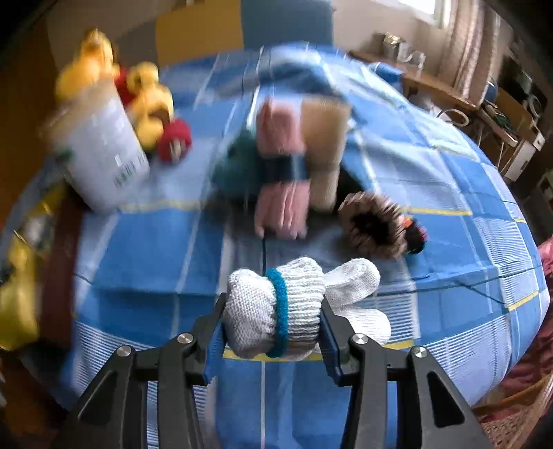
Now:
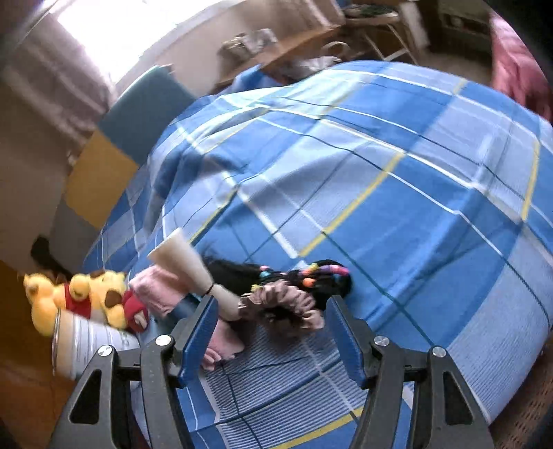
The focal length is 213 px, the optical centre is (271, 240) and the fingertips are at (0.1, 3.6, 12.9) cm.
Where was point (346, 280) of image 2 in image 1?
[422, 243]
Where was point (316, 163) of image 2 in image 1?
[423, 167]
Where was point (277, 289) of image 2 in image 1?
[395, 209]
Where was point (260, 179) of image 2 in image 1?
[376, 139]
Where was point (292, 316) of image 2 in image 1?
[384, 237]
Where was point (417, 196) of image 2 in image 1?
[468, 241]
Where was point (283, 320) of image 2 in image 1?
[365, 236]
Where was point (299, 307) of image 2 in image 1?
[397, 234]
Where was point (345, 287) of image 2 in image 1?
[417, 248]
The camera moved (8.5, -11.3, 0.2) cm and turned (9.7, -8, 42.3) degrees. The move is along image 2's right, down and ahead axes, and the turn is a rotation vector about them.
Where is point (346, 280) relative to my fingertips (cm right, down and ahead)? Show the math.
In image 1: (422, 243)
Lens distortion: too large to triangulate
Depth by eye ≈ 15.6 cm
Right of the camera ≈ 5.8 cm
Down from the camera ≈ 3.1 cm
Offset = (right, down, depth) - fingertips = (5.8, 3.1, 15.6) - (0.1, 3.6, 12.9) = (5.7, -0.5, 2.7) cm
Between the fingers? no
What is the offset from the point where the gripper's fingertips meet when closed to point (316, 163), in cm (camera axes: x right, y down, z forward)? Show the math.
In image 1: (423, 167)
Lens distortion: too large to triangulate
Depth by eye ≈ 24.6 cm
Right of the camera ≈ 5.5 cm
Down from the camera ≈ -9.6 cm
Offset = (right, down, depth) - fingertips = (5.5, -9.6, 24.6) - (0.1, 3.6, 12.9) = (5.4, -13.2, 11.7) cm
Between the fingers? no
